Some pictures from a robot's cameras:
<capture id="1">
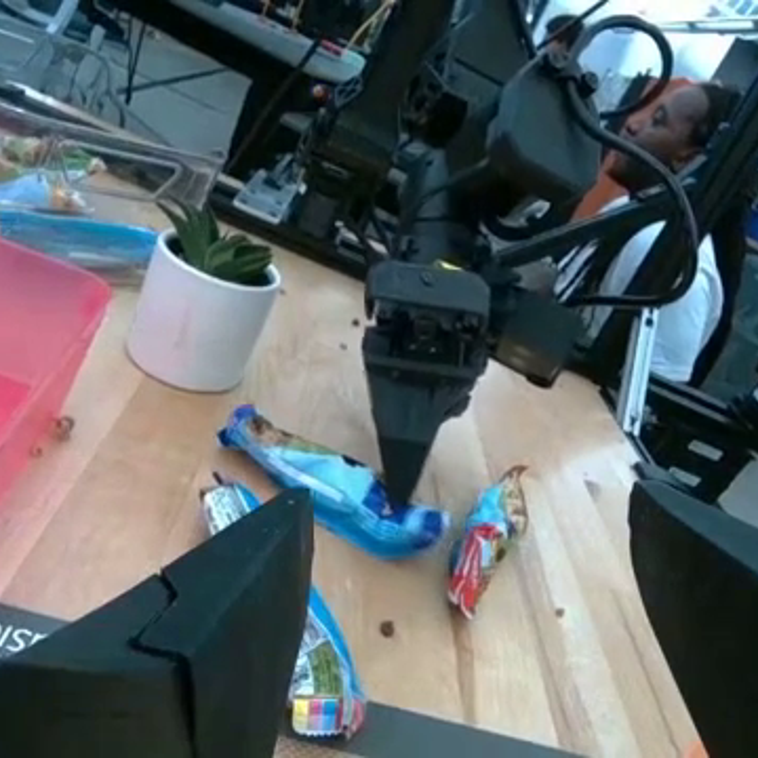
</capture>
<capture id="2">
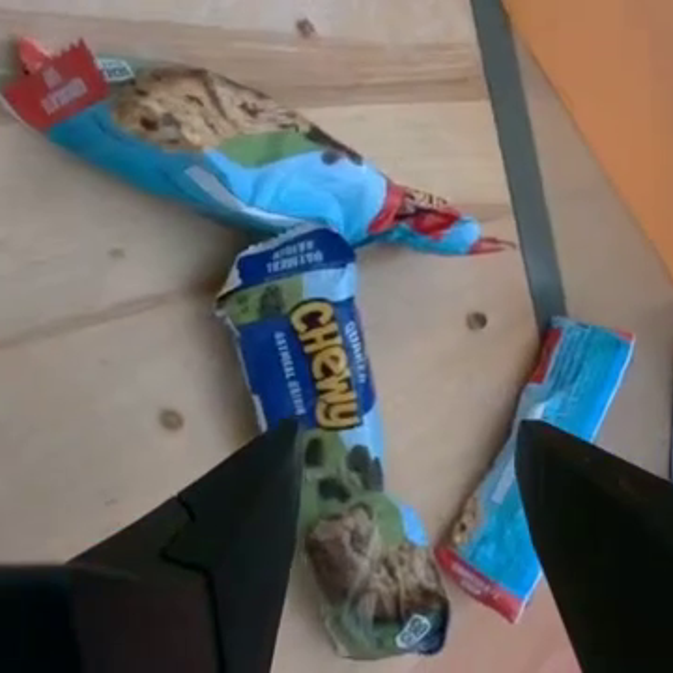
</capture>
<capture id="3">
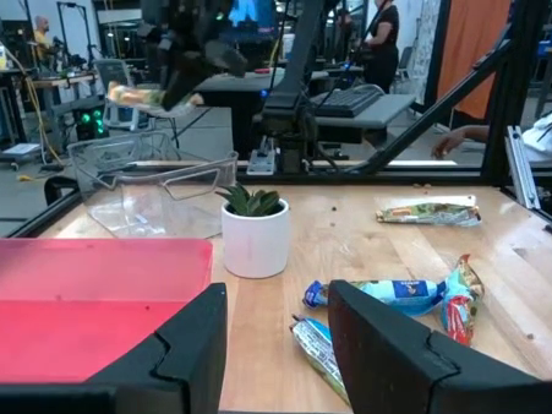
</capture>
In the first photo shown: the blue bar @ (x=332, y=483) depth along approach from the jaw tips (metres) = 0.222
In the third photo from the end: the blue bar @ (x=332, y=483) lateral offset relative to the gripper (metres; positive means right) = -0.048
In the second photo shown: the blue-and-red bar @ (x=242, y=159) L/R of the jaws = left
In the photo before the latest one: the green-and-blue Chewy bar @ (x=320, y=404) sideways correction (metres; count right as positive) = -0.019
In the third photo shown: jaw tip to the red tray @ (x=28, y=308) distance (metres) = 0.376
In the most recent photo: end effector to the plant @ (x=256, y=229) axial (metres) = 0.293
